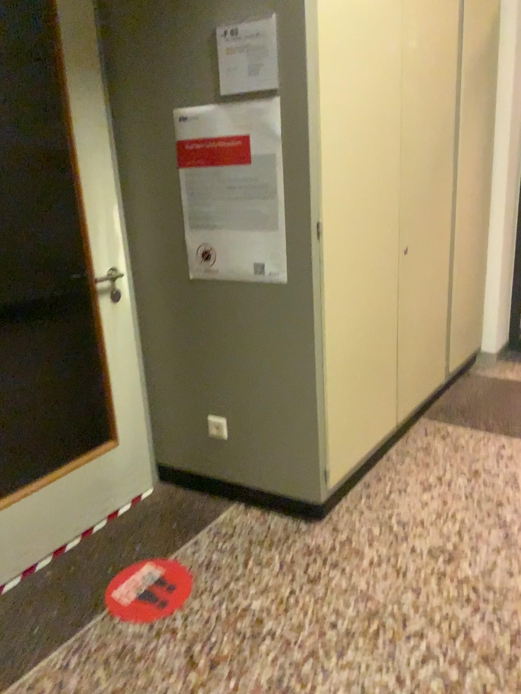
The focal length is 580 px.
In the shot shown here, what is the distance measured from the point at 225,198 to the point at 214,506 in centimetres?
127

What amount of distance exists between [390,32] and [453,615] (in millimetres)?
2026

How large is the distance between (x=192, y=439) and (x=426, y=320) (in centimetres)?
128

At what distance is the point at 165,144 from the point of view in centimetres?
207

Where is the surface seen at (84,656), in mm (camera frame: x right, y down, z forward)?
(-521, 942, 1712)

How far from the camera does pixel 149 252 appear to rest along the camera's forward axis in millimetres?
2256

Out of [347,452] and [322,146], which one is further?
[347,452]

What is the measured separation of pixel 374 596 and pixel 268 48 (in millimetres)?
1765

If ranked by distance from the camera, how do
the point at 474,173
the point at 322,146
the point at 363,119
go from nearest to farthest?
the point at 322,146, the point at 363,119, the point at 474,173

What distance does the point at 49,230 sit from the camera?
14.3ft

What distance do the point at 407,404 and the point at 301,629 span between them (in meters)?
1.33

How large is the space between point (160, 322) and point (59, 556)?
3.17 ft

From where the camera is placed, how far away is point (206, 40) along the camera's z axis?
1860mm

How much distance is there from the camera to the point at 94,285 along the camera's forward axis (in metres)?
2.19

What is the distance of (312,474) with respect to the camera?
218cm

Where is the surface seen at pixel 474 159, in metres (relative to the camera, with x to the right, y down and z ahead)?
(1.21, -1.00, 3.22)

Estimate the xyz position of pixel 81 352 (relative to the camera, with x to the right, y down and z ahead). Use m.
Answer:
(-0.98, 0.07, 3.17)

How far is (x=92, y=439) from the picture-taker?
247cm

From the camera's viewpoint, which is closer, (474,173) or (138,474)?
(138,474)

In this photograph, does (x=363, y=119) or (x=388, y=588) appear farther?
(x=363, y=119)

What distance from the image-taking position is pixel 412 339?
2.72m

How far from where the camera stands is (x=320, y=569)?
2020 millimetres

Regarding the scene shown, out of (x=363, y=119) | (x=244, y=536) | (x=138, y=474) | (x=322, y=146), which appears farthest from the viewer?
(x=138, y=474)
